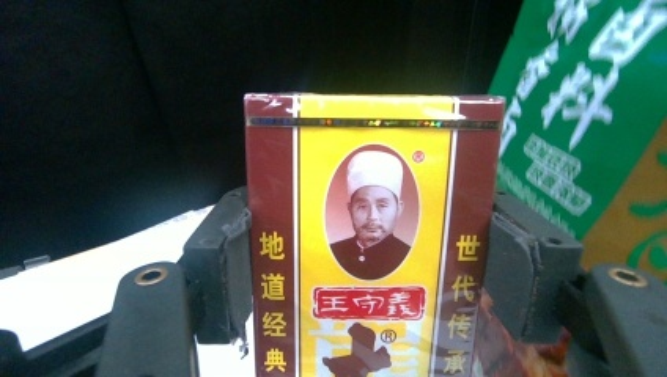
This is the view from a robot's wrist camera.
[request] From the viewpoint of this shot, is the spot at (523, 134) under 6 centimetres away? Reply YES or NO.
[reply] NO.
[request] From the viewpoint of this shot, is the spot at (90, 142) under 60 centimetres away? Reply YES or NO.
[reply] NO.
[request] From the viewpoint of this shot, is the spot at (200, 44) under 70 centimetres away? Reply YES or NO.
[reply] NO.
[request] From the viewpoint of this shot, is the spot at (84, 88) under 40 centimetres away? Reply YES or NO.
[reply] NO.
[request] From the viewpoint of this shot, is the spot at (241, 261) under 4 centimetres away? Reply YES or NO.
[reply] NO.
